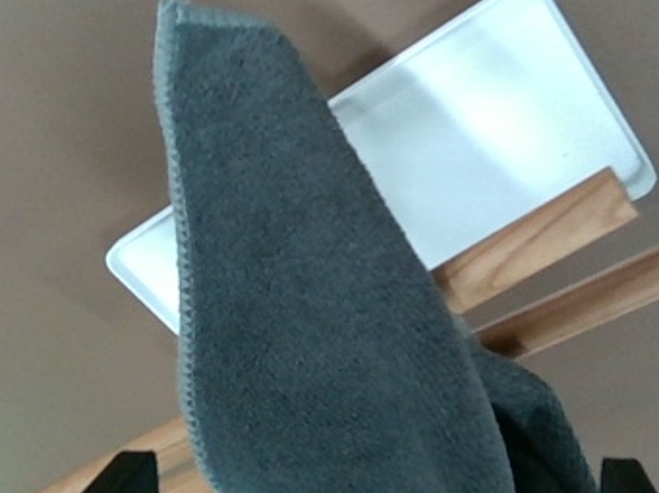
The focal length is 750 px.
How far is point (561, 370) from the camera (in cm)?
38.1
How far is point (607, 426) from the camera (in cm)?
39.8
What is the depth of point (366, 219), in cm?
20.2
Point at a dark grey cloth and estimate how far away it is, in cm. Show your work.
Location: (354, 420)
Endpoints: (189, 428), (416, 257)
Size in the image = √((416 − 189)² + (428 − 257)²) = 284 px
Physical size ≈ 7.2 cm
Distance from the camera = focal length × physical size / size in the image = 750 × 7.2 / 284 = 19.0 cm
